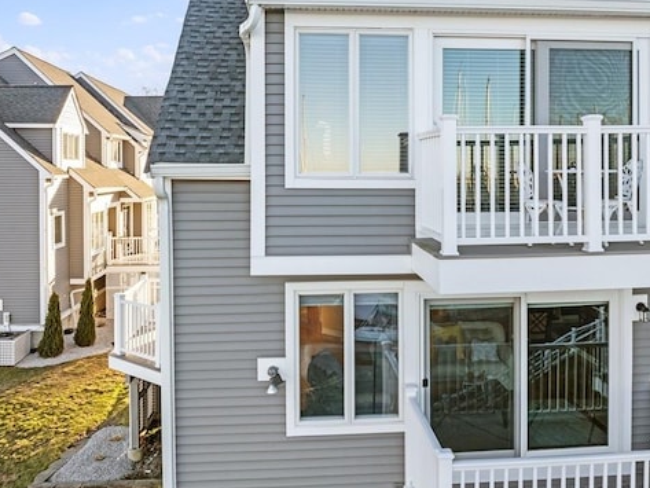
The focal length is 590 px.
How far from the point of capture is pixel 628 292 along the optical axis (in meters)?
6.03

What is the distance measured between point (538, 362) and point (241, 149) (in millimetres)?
3714

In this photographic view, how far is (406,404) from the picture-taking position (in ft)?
19.5

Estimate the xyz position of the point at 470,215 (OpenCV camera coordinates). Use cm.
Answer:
(139, -28, 561)

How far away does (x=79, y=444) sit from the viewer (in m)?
9.85

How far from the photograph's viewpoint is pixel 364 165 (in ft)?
18.5

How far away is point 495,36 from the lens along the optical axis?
18.4 feet

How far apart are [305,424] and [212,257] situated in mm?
1883

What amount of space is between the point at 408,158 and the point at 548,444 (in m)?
3.30

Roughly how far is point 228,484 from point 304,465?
767 mm

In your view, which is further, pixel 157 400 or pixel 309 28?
pixel 157 400

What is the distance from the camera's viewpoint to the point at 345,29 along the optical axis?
5.45 m

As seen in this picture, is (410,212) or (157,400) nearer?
(410,212)

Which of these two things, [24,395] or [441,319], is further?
[24,395]

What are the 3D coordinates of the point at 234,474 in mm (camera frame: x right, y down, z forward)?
(-891, 2272, 6000)

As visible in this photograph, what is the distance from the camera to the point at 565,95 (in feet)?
19.1

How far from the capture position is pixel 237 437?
235 inches

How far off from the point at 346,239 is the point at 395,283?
26.8 inches

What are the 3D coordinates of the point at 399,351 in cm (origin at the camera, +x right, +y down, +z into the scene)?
(74, 107, 595)

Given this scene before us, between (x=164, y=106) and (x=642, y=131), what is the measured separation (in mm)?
4630

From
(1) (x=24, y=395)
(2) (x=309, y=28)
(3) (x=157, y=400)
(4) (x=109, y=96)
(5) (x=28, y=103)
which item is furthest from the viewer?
(4) (x=109, y=96)

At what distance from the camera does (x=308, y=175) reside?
5.60m

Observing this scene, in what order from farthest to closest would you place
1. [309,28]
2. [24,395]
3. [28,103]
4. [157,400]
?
[28,103]
[24,395]
[157,400]
[309,28]
